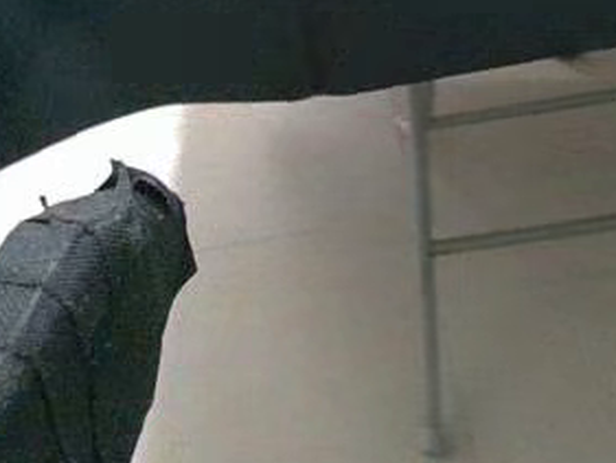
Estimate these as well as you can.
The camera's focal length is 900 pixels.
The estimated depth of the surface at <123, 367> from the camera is 3.5in.
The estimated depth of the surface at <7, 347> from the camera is 2.8in.
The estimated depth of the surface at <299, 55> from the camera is 16.1in.
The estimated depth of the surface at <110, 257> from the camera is 3.4in.
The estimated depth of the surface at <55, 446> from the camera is 3.0in.
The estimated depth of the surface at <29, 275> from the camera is 3.1in.
